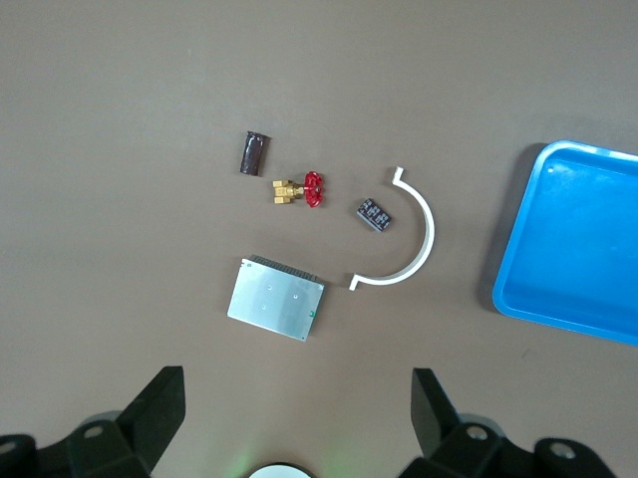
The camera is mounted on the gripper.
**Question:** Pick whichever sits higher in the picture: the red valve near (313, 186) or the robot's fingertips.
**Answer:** the red valve near (313, 186)

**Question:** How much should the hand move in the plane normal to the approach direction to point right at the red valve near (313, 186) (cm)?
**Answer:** left 0.3 centimeters, up 10.8 centimeters

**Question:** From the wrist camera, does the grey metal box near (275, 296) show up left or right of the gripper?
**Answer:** left

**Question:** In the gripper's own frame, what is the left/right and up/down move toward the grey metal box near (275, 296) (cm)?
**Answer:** left 6.1 centimeters, down 5.6 centimeters

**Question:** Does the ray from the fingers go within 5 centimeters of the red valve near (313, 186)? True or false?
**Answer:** false

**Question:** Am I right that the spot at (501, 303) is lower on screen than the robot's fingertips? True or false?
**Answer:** false

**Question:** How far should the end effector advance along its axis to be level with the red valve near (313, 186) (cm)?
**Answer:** 39.7 centimeters

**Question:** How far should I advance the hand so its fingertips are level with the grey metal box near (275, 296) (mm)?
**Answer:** 422 millimeters

